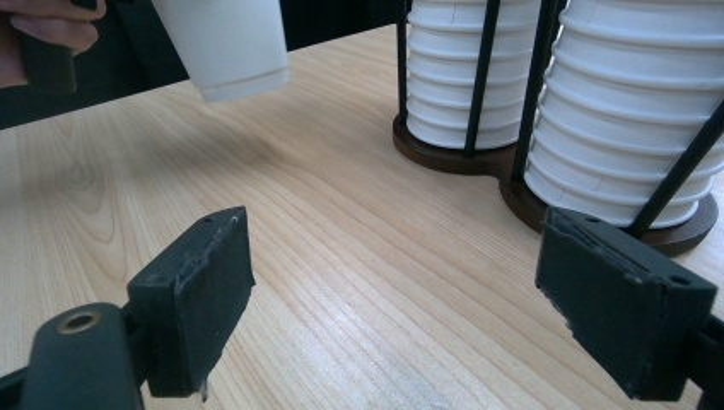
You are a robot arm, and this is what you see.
Which is the more distant of the surface at (x=289, y=243) and the surface at (x=383, y=301)? Answer: The surface at (x=289, y=243)
What is the depth value of the surface at (x=267, y=296)? Roughly is fine. Spell it out. Answer: Seven inches
Report the point-to-point distance between the surface at (x=289, y=243) and the surface at (x=410, y=23). Roughly is fine. Spell it out. Answer: Six inches
